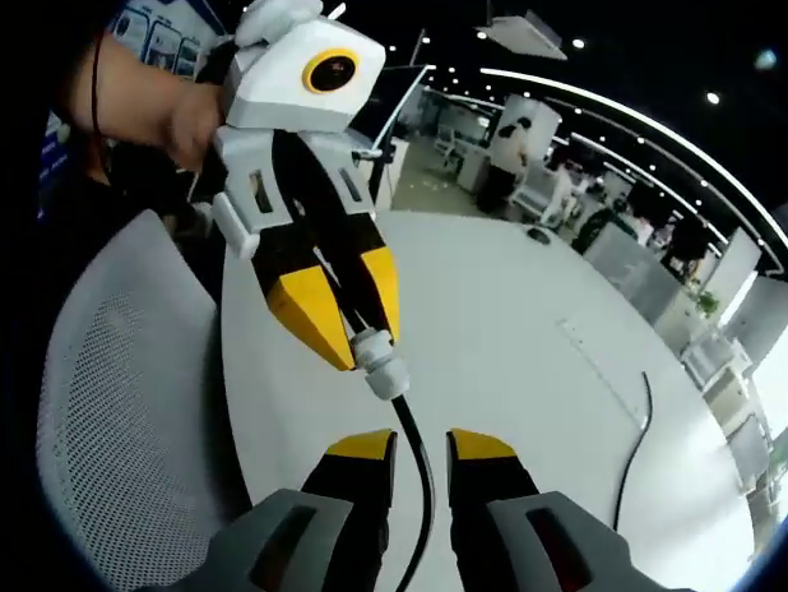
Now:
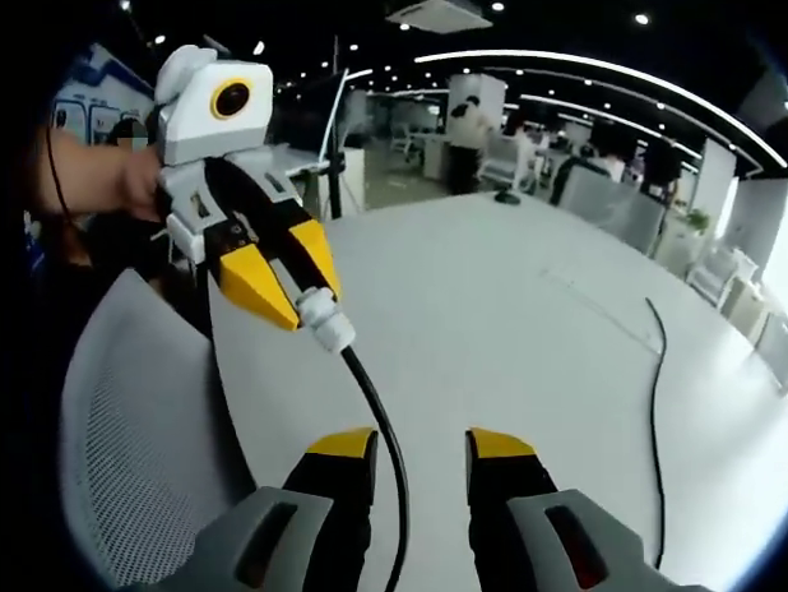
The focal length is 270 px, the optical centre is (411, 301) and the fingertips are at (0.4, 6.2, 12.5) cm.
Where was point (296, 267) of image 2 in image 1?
[359, 300]
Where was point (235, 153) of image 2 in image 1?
[311, 134]
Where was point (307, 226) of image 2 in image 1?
[380, 254]
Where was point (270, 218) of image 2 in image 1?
[339, 229]
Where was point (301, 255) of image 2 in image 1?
[368, 289]
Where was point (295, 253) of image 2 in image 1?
[362, 284]
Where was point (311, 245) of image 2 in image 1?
[381, 278]
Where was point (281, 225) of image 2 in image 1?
[351, 243]
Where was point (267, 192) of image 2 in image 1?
[341, 196]
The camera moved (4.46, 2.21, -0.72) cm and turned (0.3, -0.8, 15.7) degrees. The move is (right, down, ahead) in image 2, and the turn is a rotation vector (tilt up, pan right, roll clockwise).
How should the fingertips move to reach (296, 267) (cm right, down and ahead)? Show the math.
Match in image 1: (359, 300)
Lens distortion: too large to triangulate
Depth by eye ≈ 13.7 cm
Right of the camera ≈ -6.3 cm
Down from the camera ≈ -1.8 cm
Offset = (right, down, depth) − fingertips = (-6.3, -1.8, 13.7) − (0.4, 6.2, 12.5) = (-6.7, -8.0, 1.2) cm
Between the fingers? no
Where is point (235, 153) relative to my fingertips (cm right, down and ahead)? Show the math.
Match in image 1: (311, 134)
Lens distortion: too large to triangulate
Depth by eye ≈ 13.9 cm
Right of the camera ≈ -12.4 cm
Down from the camera ≈ -10.4 cm
Offset = (right, down, depth) − fingertips = (-12.4, -10.4, 13.9) − (0.4, 6.2, 12.5) = (-12.8, -16.6, 1.4) cm
Between the fingers? no
